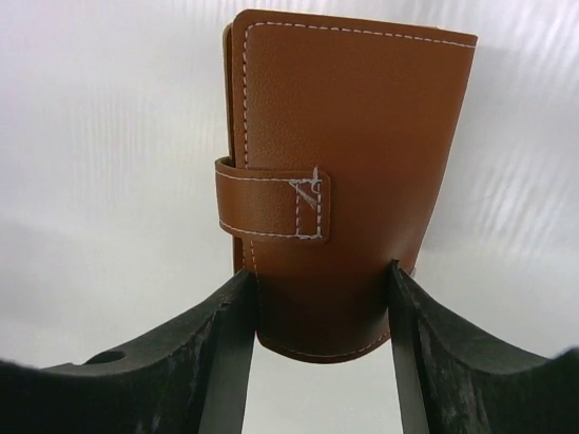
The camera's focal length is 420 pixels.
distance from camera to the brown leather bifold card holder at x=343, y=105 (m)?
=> I'd say 0.115 m.
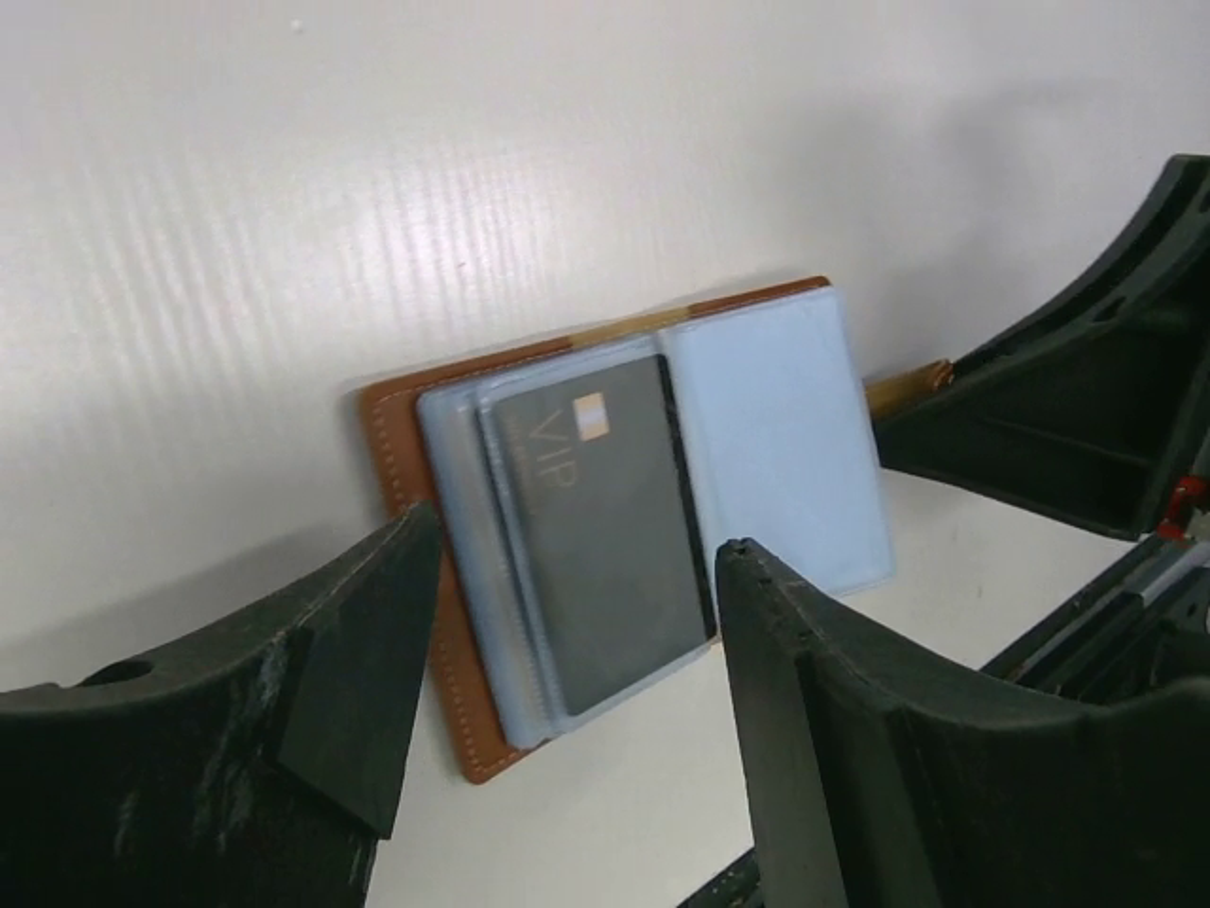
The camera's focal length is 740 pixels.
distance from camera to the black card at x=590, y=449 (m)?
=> I'd say 0.190 m.
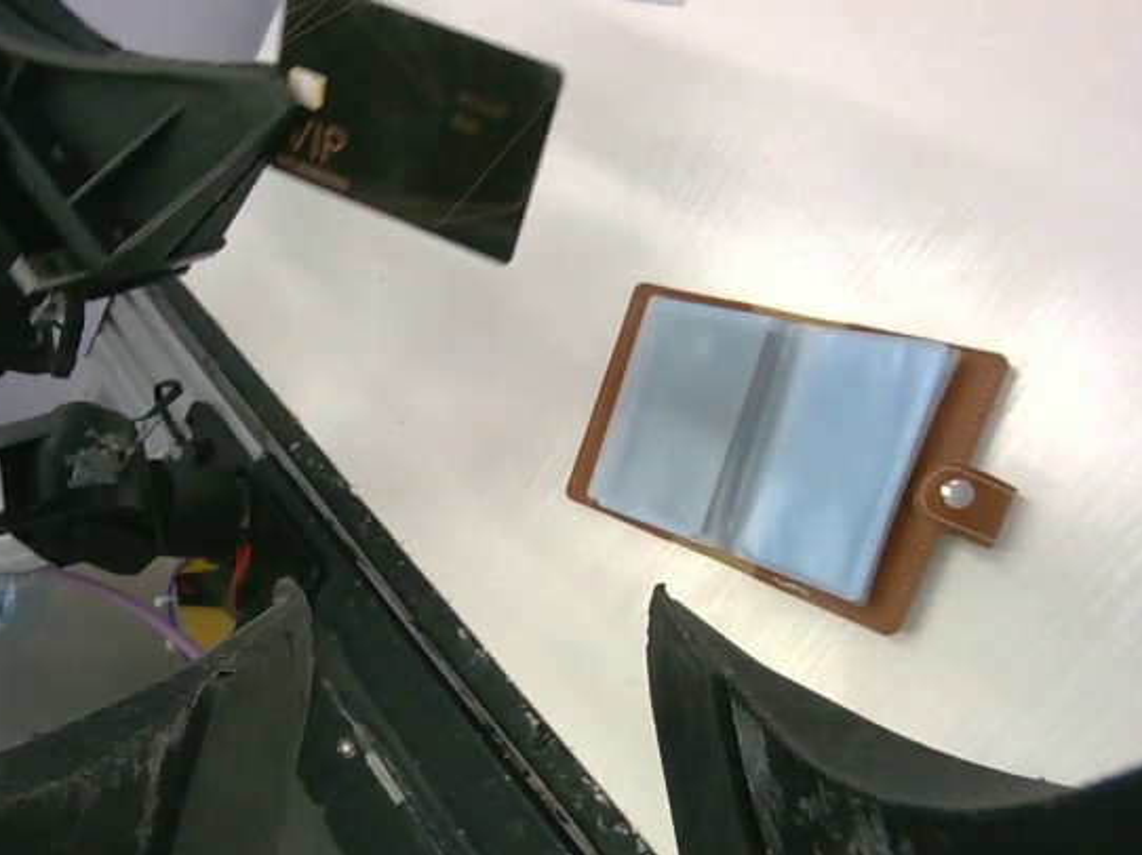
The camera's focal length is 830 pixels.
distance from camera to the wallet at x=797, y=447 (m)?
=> I'd say 0.313 m.
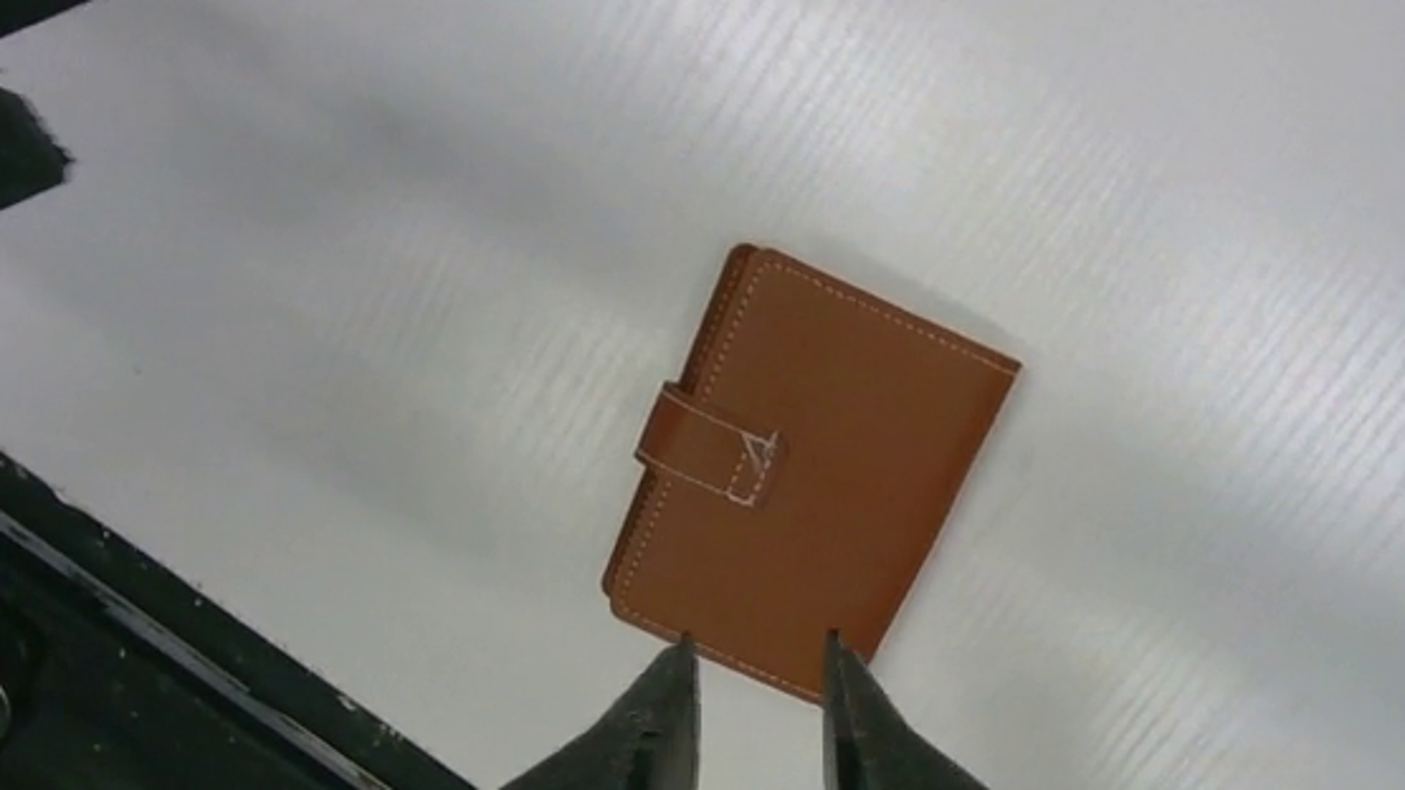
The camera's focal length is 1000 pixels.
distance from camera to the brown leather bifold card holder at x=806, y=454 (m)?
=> I'd say 0.257 m.
